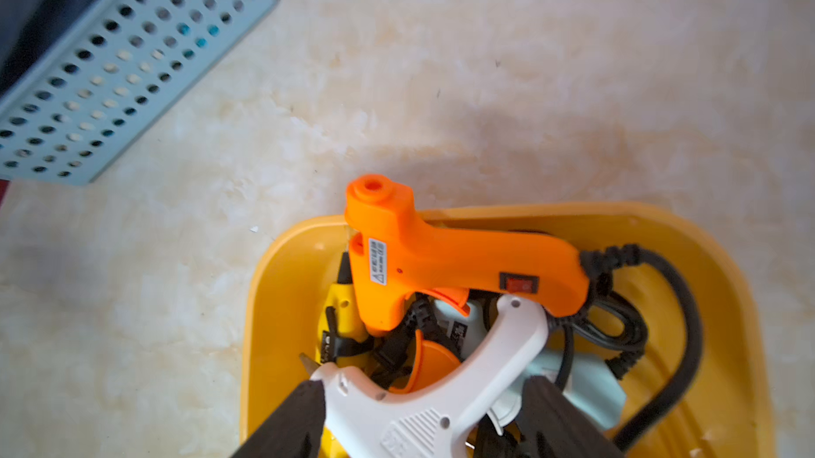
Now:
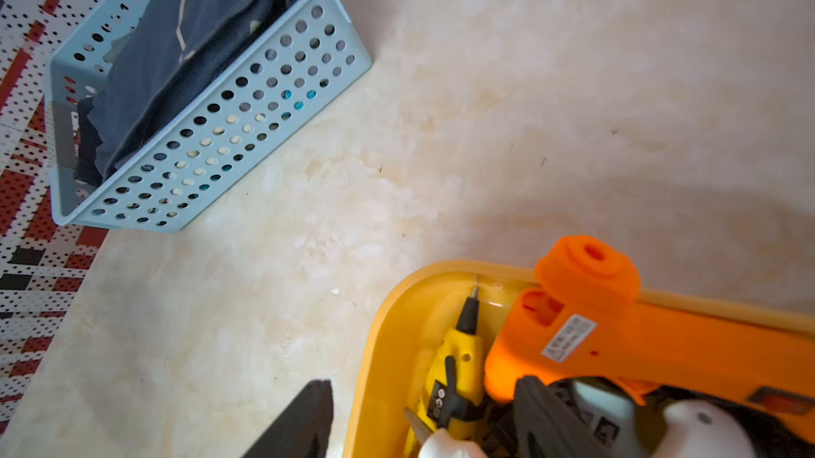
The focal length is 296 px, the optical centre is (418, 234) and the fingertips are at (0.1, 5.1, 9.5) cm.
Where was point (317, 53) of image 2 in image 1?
out of view
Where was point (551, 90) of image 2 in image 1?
[445, 24]
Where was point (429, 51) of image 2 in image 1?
out of view
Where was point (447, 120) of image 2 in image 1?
[353, 57]
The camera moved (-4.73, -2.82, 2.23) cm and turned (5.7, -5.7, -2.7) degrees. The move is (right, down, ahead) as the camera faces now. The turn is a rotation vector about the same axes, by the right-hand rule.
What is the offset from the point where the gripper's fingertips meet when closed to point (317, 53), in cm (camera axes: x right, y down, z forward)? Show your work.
In image 1: out of view, so can't triangulate
Depth ≈ 23.5 cm
Right of the camera ≈ -8.1 cm
Down from the camera ≈ -13.5 cm
Offset = (right, down, depth) − fingertips = (-8.1, -13.5, 23.5) − (0.1, 5.1, 9.5) = (-8.2, -18.6, 14.0) cm
Would closing now pinch that exact spot? no
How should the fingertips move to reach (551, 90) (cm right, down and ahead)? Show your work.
In image 1: (445, 24)
Lens distortion: small
Corrected for the turn = (445, 24) rotated by (-5.7, 5.7, 2.7) degrees = (481, 65)
Shift in x = 481 − 551 = -70 px
Pixels from centre = 481 − 418 = 63 px
Depth = (focal length × move right − pixels from centre × move ahead) / shift = (296 × (-4.73) − 63 × 2.23) / (-70) = (-1400.08 − 140.49) / (-70) = -1540.57 / (-70) = 22.0 cm
Right of the camera ≈ 9.9 cm
Down from the camera ≈ -10.1 cm
Offset = (right, down, depth) − fingertips = (9.9, -10.1, 22.0) − (0.1, 5.1, 9.5) = (9.8, -15.2, 12.5) cm
Would closing now pinch that exact spot? no
